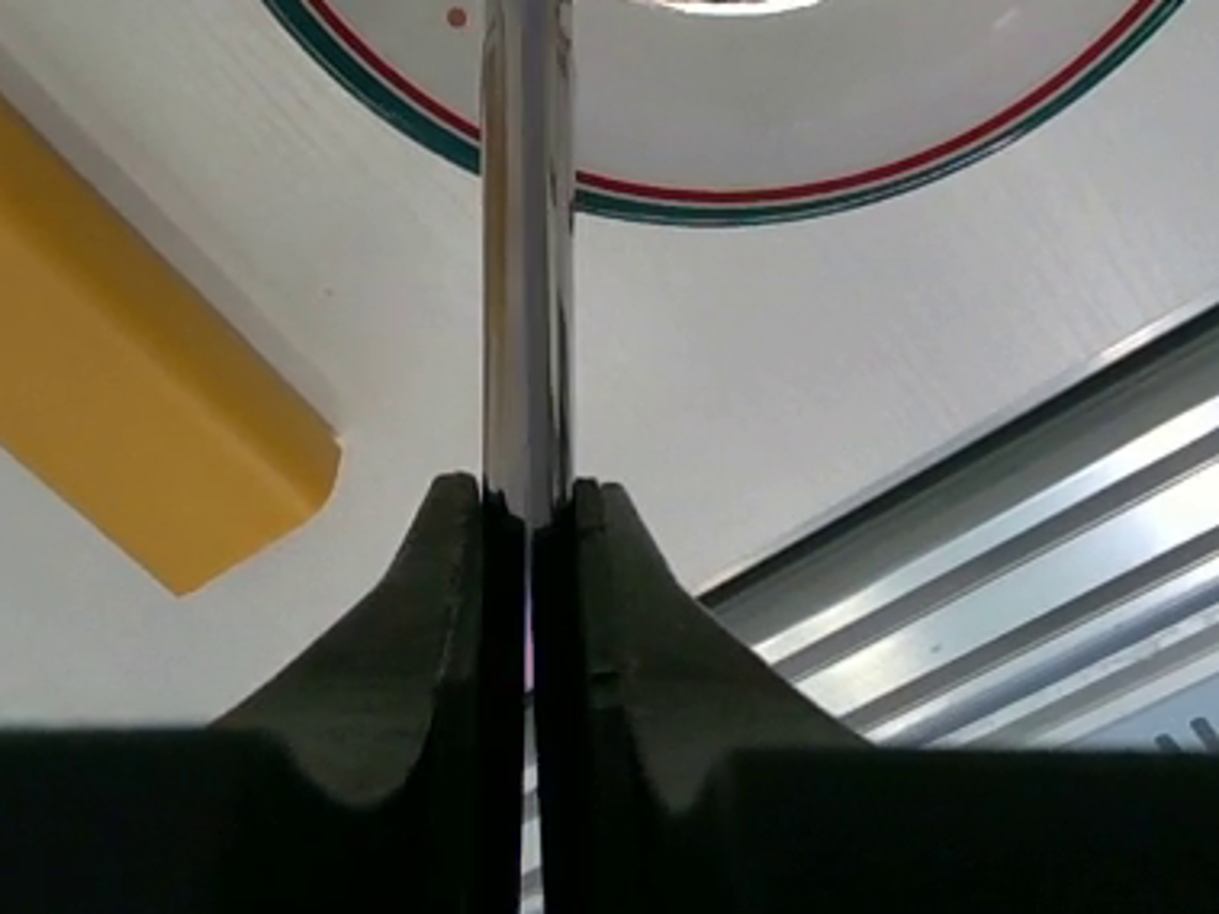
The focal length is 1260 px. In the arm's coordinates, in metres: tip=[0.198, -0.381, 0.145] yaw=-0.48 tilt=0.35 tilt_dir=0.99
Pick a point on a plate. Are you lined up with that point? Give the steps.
Plate: pixel (821, 101)
Where the gripper would land: (534, 124)
Gap right in the picture ≈ 0.057 m
Gap up in the picture ≈ 0.010 m
Picture right, in the arm's axes = (cos(yaw), sin(yaw)) = (cos(-0.48), sin(-0.48)) = (0.887, -0.462)
Picture up, in the arm's axes = (-sin(yaw), cos(yaw)) = (0.462, 0.887)
Move = gap right × picture right + gap up × picture up = 0.057 × (0.887, -0.462) + 0.010 × (0.462, 0.887) = (0.055, -0.017) m
New position = tip + move = (0.198, -0.381) + (0.055, -0.017) = (0.253, -0.398) m
Distance to move = √(0.055² + (-0.017)²) = 0.058 m
Lined up (within 0.02 m)? 0.058 ≥ 0.02, so no
